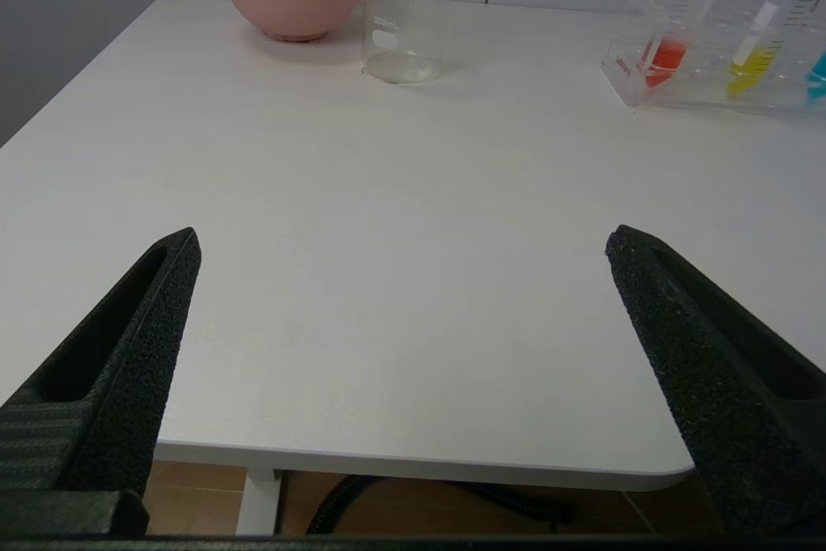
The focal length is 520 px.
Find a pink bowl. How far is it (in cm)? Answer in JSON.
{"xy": [295, 5], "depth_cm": 47.6}
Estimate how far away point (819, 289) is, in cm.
30.0
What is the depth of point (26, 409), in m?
0.072
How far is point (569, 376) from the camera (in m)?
0.247
